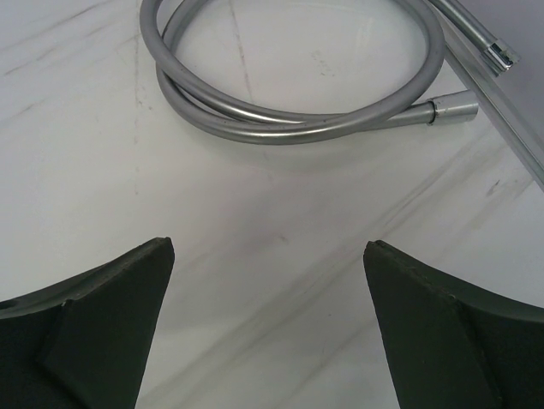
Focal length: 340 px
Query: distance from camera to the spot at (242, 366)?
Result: About 0.175 metres
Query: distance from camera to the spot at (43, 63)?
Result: About 0.293 metres
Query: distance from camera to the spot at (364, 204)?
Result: About 0.219 metres
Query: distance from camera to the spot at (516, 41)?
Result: About 0.284 metres
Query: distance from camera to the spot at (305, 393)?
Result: About 0.168 metres
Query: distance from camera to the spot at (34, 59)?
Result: About 0.296 metres
